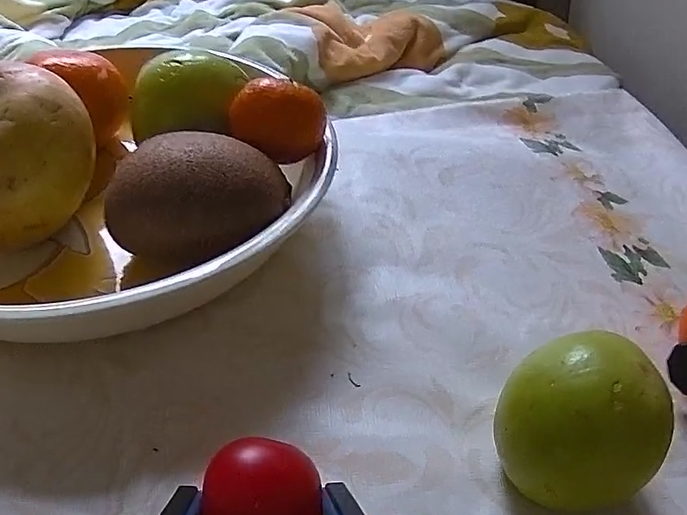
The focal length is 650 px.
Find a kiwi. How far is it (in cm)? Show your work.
Pixel: (195, 195)
Endpoints: (110, 234), (266, 156)
Apparent size = sqrt((266 - 110)^2 + (234 - 156)^2) = 174 px
True size: about 5.7 cm
Distance from the camera = focal length * true size / apparent size = 650 * 5.7 / 174 = 21.3 cm
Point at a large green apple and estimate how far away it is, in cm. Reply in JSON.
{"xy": [585, 420], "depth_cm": 14.6}
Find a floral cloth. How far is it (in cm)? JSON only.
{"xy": [436, 271], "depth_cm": 23.5}
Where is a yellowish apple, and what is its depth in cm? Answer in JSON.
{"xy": [1, 154], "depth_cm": 18.6}
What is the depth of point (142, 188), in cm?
19.8
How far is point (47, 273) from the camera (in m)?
0.221
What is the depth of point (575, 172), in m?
0.287
